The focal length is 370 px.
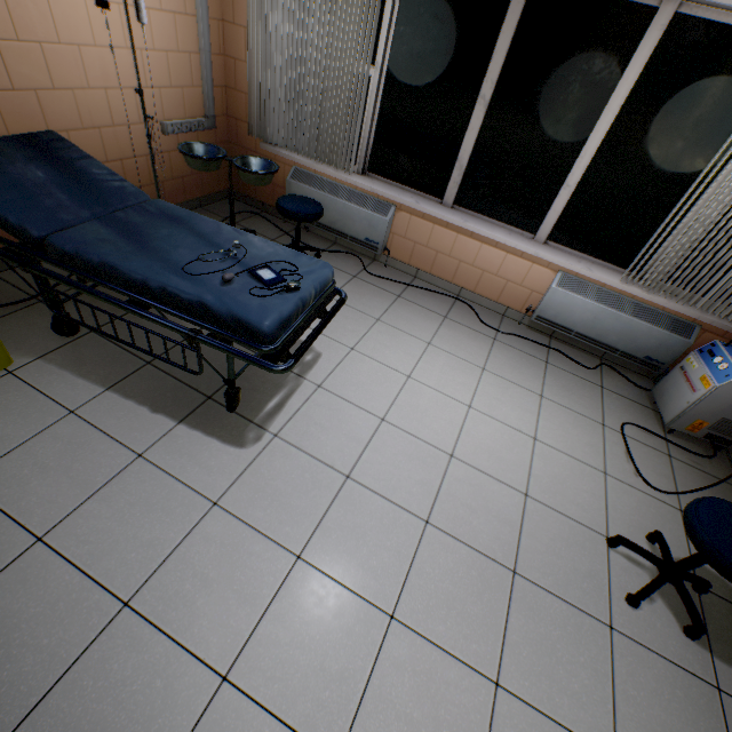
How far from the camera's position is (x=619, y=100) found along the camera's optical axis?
104 inches

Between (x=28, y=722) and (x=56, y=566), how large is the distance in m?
0.50

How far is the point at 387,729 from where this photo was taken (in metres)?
1.39

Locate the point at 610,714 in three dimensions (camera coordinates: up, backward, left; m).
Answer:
(-1.49, -1.56, -1.04)

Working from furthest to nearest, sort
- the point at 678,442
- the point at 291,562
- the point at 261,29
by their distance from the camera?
the point at 261,29 → the point at 678,442 → the point at 291,562

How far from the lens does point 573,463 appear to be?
2.53 m

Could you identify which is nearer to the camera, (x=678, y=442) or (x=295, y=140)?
(x=678, y=442)

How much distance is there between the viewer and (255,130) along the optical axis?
3701 millimetres

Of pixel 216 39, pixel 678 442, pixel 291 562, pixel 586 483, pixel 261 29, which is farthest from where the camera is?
pixel 216 39

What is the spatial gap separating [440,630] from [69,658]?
1.47m

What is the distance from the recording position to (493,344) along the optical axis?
336cm

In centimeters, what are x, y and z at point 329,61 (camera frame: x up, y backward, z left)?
(259, -311, 31)

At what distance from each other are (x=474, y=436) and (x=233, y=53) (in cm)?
414

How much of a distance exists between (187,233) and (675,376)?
371 centimetres

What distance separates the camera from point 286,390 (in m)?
2.47

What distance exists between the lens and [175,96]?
3.31m

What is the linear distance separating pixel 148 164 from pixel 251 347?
9.34 feet

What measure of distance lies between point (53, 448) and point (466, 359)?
9.17 ft

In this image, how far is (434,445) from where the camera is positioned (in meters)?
2.39

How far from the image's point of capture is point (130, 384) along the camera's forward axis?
2250mm

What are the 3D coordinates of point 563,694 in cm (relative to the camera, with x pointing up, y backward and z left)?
(-142, -158, -85)

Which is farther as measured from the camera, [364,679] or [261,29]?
[261,29]
